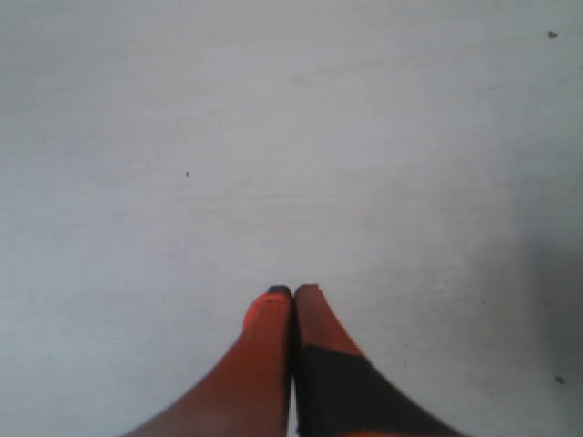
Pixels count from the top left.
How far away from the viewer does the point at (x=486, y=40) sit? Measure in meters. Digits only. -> 0.262
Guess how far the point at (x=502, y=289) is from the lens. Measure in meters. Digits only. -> 0.237
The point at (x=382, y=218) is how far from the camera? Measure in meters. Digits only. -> 0.243
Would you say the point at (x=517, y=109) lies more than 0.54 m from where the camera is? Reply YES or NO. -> NO
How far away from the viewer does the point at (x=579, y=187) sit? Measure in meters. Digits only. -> 0.247
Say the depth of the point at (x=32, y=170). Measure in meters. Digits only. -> 0.246
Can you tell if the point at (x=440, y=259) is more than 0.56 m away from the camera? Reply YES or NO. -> NO
